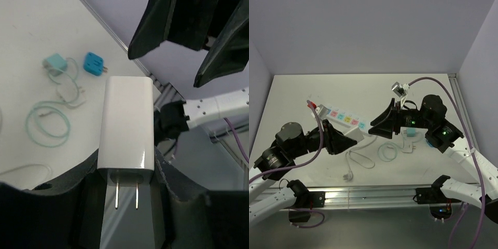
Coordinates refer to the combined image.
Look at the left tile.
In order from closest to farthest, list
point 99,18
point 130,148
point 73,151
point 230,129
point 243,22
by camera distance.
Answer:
point 130,148 < point 243,22 < point 73,151 < point 99,18 < point 230,129

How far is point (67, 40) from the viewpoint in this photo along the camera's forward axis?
0.594m

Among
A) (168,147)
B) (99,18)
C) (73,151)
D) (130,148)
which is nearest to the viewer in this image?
(130,148)

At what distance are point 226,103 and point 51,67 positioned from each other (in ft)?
1.415

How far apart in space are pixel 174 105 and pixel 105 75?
0.774 feet

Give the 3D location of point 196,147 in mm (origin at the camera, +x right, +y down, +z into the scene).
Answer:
(276, 89, 763)

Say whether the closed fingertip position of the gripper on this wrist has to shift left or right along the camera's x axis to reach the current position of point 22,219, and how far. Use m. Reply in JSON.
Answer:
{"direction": "left", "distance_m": 0.026}

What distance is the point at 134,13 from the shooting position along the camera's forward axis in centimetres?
71.6

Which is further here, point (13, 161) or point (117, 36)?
point (117, 36)

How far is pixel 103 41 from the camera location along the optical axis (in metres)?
0.687

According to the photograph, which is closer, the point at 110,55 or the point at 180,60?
the point at 110,55

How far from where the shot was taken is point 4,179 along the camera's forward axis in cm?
37.2

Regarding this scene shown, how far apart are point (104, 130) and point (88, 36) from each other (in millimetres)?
625

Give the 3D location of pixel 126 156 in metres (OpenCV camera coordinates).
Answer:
(0.001, 0.015, 0.098)

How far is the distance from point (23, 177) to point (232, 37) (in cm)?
39.9

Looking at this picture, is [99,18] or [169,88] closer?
[99,18]

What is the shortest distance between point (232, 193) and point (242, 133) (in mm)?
931

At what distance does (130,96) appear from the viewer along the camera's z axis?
0.113 metres

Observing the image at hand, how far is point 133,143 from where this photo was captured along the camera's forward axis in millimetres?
101

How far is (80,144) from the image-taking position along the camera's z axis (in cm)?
48.6

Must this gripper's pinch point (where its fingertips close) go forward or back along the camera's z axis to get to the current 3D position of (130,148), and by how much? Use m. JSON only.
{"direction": "back", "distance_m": 0.049}

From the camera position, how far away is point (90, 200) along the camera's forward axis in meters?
0.091

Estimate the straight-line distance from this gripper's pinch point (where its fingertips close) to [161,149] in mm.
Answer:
491

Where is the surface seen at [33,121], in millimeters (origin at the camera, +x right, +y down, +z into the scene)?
(-193, -7, 444)

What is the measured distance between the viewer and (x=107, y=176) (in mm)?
108

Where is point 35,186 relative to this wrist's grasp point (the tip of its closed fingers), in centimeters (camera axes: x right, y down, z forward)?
(-17.4, 9.9, 24.6)

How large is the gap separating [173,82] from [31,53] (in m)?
0.515
